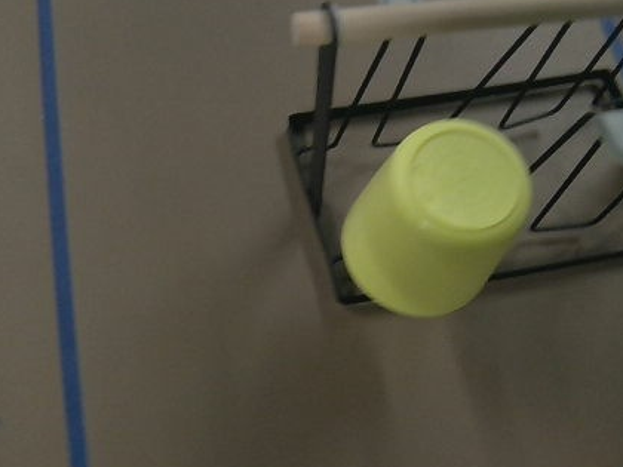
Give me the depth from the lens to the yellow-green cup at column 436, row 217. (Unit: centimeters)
26.9 cm
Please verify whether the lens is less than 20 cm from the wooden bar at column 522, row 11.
No
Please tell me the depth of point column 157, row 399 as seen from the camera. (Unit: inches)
15.5 in
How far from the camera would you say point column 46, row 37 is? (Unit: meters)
0.482 m
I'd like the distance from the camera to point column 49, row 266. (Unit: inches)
16.5 in
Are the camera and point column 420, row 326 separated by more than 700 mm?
No
